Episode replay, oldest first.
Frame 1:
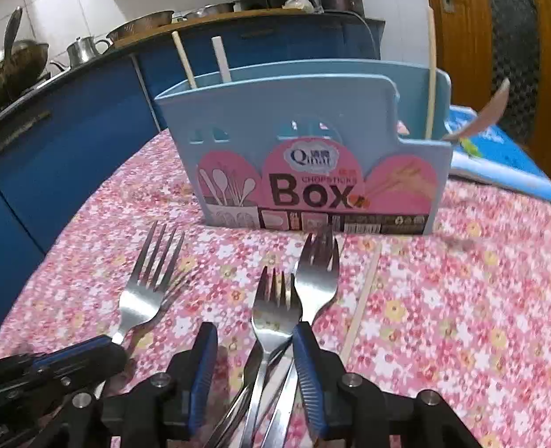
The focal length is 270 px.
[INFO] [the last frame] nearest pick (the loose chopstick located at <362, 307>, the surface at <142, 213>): the loose chopstick located at <362, 307>
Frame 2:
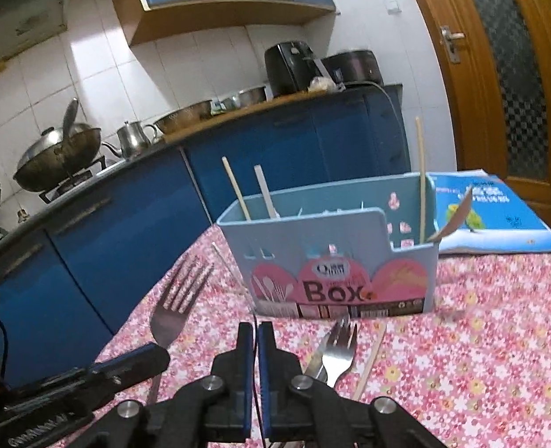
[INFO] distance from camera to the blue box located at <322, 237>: 8.1 inches
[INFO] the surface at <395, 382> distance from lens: 6.3 inches
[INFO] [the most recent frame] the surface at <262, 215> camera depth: 11.4 inches
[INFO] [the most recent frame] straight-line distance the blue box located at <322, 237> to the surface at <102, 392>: 7.1 inches
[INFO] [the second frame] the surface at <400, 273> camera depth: 8.0 inches
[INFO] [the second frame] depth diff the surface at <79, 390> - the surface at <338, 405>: 0.8 inches
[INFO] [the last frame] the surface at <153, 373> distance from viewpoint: 5.3 inches
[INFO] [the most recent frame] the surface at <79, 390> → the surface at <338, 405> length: 4.5 inches
